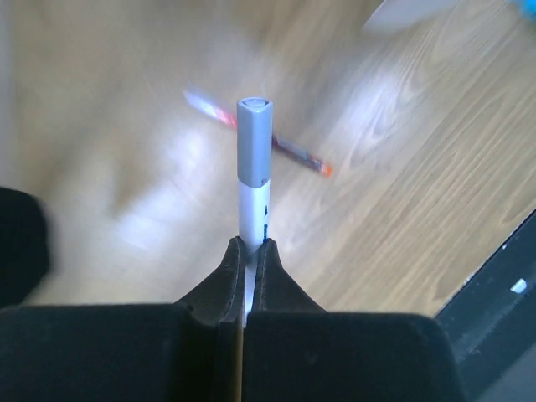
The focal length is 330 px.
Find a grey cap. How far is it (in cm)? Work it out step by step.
Location: (254, 110)
Opposite edges: (255, 97), (255, 188)
Apparent size = 188 − 97 = 91 px
True size ≈ 3.1 cm
Depth = focal length × true size ÷ apparent size = 330 × 3.1 ÷ 91 = 11.2 cm
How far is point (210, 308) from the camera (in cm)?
7.3
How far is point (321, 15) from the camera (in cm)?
27.1
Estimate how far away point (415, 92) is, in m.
0.294
